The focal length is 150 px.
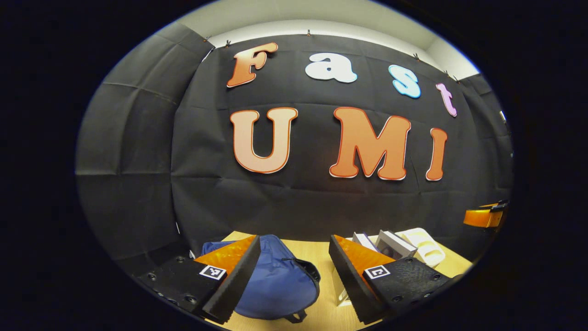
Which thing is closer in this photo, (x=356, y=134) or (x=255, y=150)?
(x=356, y=134)

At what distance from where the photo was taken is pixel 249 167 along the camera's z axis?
62.8cm

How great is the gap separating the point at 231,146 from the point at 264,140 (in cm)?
15.9

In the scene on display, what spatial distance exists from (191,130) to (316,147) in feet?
1.925

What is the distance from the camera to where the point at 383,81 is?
467 millimetres

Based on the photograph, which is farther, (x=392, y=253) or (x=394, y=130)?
(x=394, y=130)

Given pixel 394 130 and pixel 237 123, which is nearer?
pixel 394 130

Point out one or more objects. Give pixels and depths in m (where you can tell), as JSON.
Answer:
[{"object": "books", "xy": [390, 243], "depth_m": 0.297}, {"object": "rack", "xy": [424, 248]}, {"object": "blue schoolbag", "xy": [280, 282]}]

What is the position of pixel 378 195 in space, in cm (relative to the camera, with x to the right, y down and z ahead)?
(40.0, 14.5, 59.1)

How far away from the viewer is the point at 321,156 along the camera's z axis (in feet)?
1.908

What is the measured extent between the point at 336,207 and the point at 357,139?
341 millimetres

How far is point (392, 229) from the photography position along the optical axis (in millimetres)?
620

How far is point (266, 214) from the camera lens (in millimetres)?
656

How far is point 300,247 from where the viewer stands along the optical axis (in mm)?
614

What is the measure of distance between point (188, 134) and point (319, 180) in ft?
2.137

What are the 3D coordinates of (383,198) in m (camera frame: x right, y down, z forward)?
(0.431, 0.163, 0.592)

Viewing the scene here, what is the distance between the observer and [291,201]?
2.087 feet

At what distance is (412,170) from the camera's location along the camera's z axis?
0.549 m
